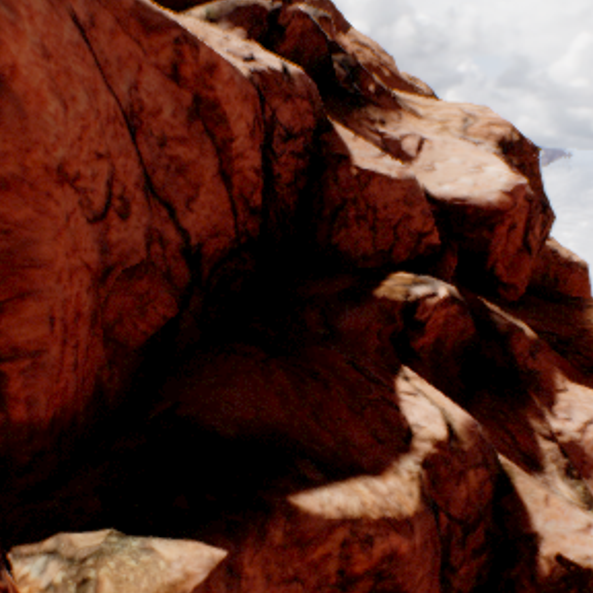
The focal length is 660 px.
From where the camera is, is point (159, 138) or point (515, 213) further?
point (515, 213)

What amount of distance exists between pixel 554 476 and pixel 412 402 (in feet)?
20.4

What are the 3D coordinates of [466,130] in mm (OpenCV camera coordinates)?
(8647, -8283, 36094)

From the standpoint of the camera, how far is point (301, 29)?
31.6m

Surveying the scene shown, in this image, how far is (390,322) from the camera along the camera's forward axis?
75.8 ft

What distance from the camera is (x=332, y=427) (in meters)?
17.8

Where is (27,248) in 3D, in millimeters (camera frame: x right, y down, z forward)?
(-5896, -999, 14283)

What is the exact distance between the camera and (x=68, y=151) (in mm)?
16337

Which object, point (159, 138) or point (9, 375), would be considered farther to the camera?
point (159, 138)

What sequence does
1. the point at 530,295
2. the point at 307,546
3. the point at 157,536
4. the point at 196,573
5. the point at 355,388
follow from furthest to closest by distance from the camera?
1. the point at 530,295
2. the point at 355,388
3. the point at 307,546
4. the point at 157,536
5. the point at 196,573

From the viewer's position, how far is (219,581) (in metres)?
10.7

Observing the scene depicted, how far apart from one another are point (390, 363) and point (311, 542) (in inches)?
380

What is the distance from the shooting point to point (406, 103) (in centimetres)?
3693

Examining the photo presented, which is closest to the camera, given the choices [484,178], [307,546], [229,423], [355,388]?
[307,546]

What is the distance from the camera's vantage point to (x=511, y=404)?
24020mm

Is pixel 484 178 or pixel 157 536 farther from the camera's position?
pixel 484 178

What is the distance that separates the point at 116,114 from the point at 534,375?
59.0ft

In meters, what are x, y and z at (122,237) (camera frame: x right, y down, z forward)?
(-4.96, -1.57, 18.71)

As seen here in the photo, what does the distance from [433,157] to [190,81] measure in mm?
14649

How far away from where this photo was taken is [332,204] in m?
26.4

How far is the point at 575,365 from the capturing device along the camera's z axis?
91.9 feet

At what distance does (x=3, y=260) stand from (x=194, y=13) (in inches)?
799

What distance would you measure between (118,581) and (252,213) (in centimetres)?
1714
